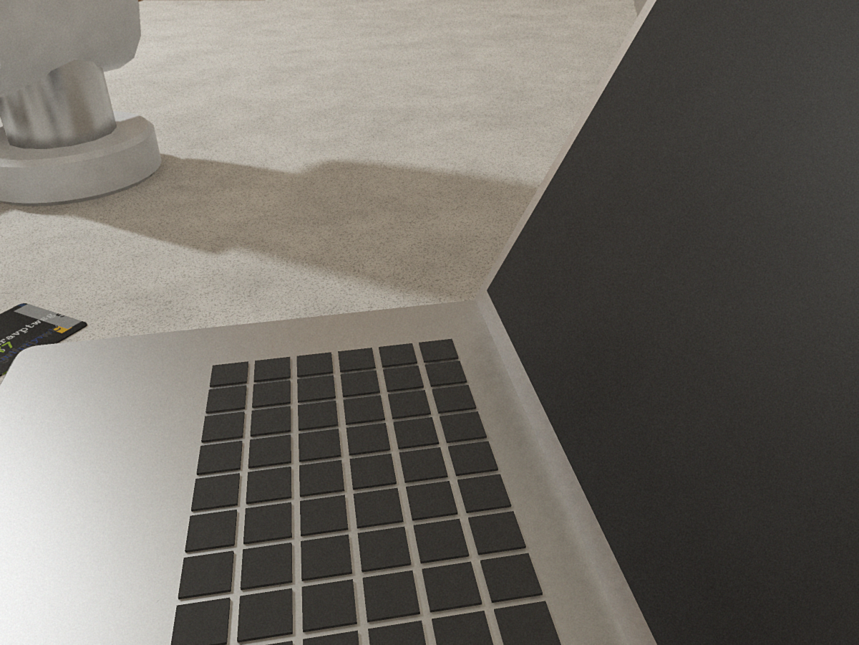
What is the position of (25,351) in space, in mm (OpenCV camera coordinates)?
(-193, 14, 360)

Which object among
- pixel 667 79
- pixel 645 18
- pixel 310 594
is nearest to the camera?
pixel 310 594

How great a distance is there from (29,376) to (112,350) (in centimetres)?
3.7

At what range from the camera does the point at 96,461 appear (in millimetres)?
291

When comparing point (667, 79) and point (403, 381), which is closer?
point (667, 79)

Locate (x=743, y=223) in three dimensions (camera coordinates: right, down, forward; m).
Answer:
(0.095, -0.030, 0.230)

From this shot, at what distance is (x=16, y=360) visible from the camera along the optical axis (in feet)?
1.16

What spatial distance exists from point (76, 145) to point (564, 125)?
0.41 m

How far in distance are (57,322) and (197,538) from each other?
0.21 meters

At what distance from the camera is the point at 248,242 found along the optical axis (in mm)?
489

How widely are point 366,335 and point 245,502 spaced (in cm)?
11.7

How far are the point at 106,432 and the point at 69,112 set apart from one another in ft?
1.12

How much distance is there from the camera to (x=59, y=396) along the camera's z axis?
1.076ft

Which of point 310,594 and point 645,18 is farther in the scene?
point 645,18

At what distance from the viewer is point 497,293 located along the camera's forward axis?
1.210 ft

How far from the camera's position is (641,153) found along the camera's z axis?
0.29 m

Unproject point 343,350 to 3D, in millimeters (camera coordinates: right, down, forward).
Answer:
(-40, 13, 351)

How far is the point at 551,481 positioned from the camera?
0.900 feet

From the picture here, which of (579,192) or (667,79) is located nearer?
(667,79)

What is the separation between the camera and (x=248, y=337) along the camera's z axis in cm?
36.6

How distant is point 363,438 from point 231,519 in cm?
6.0

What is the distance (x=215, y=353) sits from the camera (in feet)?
1.16

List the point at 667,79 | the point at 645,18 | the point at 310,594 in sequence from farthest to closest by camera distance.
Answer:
1. the point at 645,18
2. the point at 667,79
3. the point at 310,594
